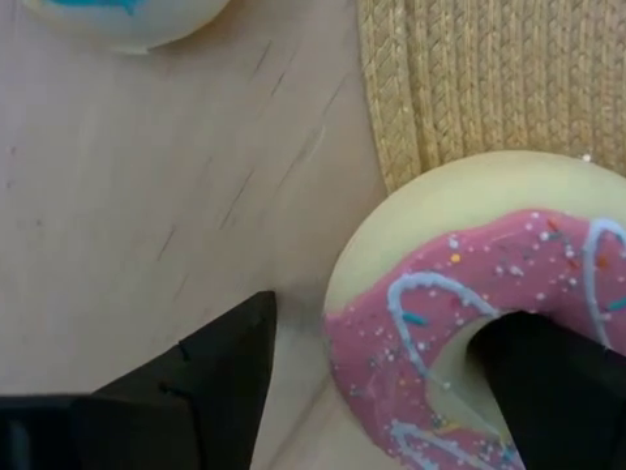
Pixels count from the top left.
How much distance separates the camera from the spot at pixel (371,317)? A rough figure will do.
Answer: Approximately 8 centimeters
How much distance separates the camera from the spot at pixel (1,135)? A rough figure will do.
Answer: Approximately 9 centimeters
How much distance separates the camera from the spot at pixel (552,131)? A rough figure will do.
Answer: Approximately 9 centimeters
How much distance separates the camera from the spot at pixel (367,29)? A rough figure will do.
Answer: Approximately 9 centimeters
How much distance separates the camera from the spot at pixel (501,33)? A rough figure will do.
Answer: Approximately 9 centimeters
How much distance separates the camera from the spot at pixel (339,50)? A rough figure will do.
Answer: Approximately 9 centimeters
